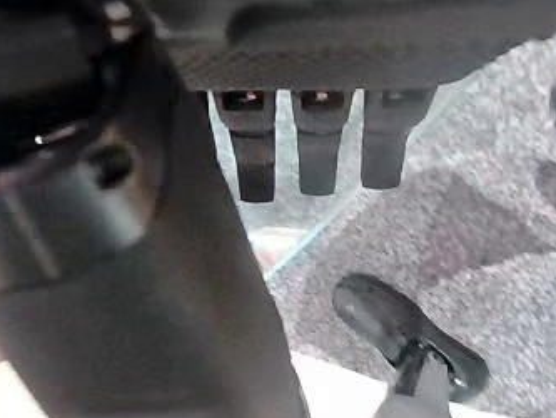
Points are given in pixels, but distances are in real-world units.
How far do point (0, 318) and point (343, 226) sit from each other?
23.40 inches

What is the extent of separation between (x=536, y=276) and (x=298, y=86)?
0.57 m

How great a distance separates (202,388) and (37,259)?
3.4 cm

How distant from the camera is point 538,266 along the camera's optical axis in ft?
1.87

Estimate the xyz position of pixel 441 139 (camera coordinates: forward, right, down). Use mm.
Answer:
(592, 188, -81)

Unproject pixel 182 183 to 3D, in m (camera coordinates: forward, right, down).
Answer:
(0.071, -0.014, -0.004)

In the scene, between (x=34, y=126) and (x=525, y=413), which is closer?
(x=34, y=126)

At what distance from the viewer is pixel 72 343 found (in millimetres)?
68

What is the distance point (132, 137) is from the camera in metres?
0.06

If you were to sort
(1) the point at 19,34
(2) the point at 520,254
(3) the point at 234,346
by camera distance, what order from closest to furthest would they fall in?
(1) the point at 19,34, (3) the point at 234,346, (2) the point at 520,254

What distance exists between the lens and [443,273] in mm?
609

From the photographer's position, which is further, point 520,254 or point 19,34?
point 520,254

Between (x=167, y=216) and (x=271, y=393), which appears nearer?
(x=167, y=216)

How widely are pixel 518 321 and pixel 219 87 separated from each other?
596 millimetres

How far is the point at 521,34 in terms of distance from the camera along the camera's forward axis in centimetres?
6.1

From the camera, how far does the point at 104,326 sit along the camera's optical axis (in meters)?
0.07

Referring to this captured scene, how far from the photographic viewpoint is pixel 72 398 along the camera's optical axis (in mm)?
73

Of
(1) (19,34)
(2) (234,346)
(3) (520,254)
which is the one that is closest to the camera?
(1) (19,34)

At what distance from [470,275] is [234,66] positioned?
22.69 inches

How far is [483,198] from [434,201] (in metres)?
0.05

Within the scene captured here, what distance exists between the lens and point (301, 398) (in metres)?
0.10

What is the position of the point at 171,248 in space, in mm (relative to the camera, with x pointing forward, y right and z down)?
(70, -15, 5)

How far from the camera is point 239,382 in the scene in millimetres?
84
